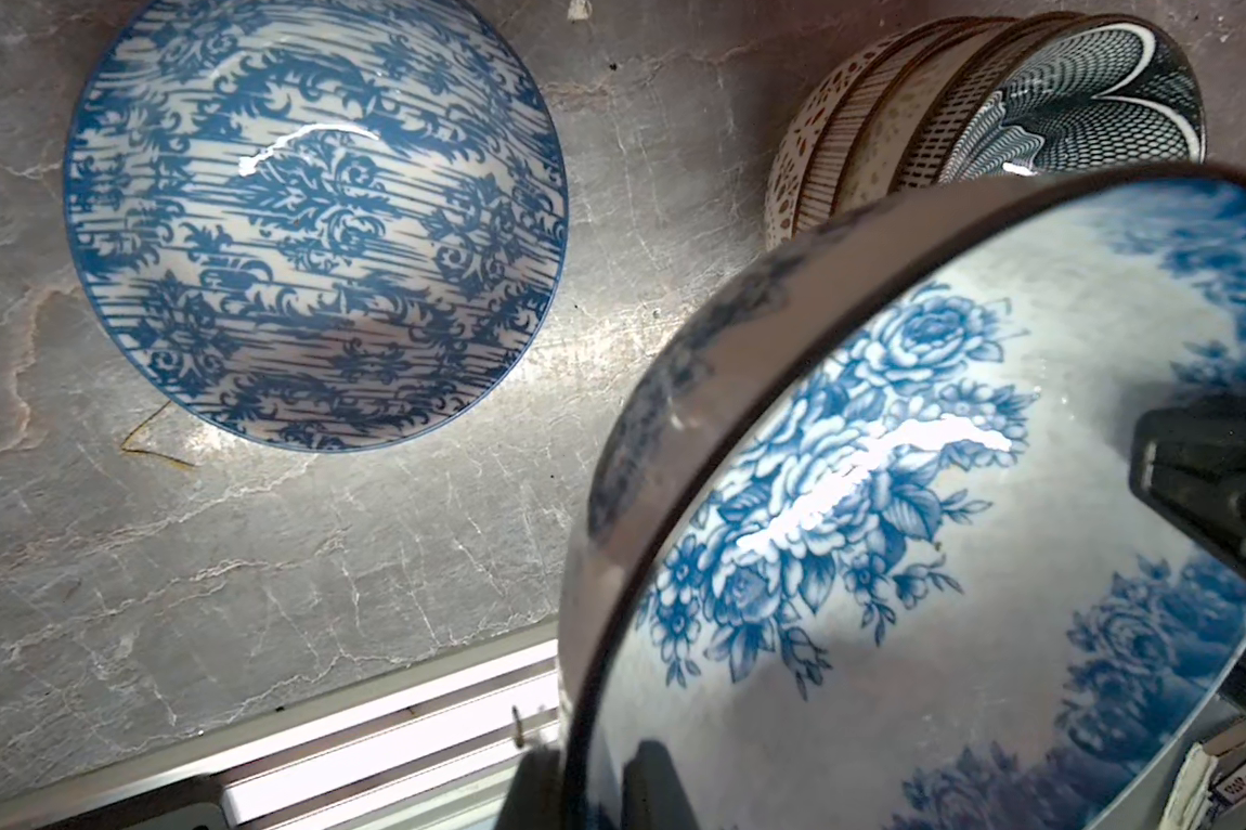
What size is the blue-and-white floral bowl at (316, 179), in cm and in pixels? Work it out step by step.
Actual span ~ 11.6 cm
Opposite edges: (143, 373), (490, 26)
Span in the image = sqrt((490 - 143)**2 + (373 - 26)**2) = 491 px
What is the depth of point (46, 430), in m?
0.23
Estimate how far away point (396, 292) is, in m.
0.23
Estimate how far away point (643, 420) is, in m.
0.09
